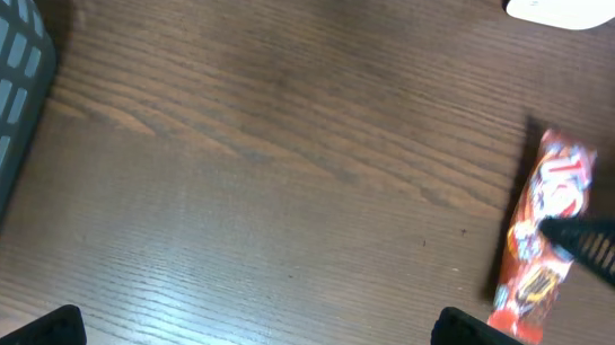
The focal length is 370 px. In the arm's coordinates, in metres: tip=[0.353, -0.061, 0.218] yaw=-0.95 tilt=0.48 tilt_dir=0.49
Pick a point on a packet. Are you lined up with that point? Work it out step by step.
Packet: pixel (555, 193)
Going straight down, the gripper lands at: (236, 240)
Error right in the picture: about 0.272 m
Error up in the picture: about 0.044 m
Picture right, in the arm's axes = (cos(yaw), sin(yaw)) = (cos(-0.95), sin(-0.95)) = (0.582, -0.813)
Picture up, in the arm's axes = (-sin(yaw), cos(yaw)) = (0.813, 0.582)
Move = error right * picture right + error up * picture up = 0.272 * (0.582, -0.813) + 0.044 * (0.813, 0.582) = (0.194, -0.196) m
New position = tip + move = (0.353, -0.061) + (0.194, -0.196) = (0.547, -0.257) m
Distance to move = sqrt(0.194^2 + (-0.196)^2) = 0.276 m
Lined up (within 0.02 m)? 0.276 >= 0.02, so no
